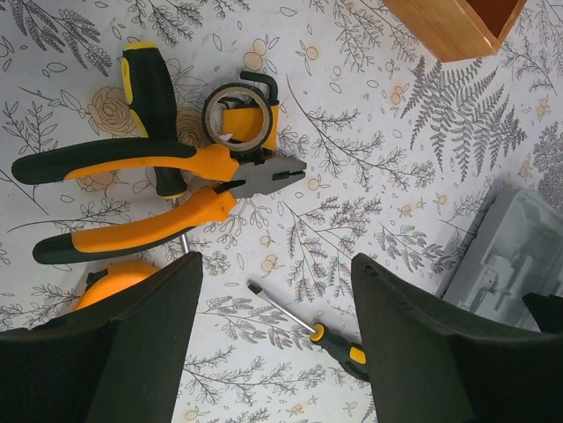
Operator: Should you shift left or right to be lined up with the handle at (206, 206)?
Robot: Left.
Operator: Should you shift left or right to be lined up with the black-and-orange screwdriver at (348, 352)?
Robot: Right.
Operator: How far must I push the gripper forward so the fingertips line up with the handle at (206, 206)? Roughly is fine.
Robot: 5 centimeters.
Operator: Is the robot's tool lined up with the pliers at (270, 172), allowing 1 centimeter of error? Answer yes or no.
Robot: No.
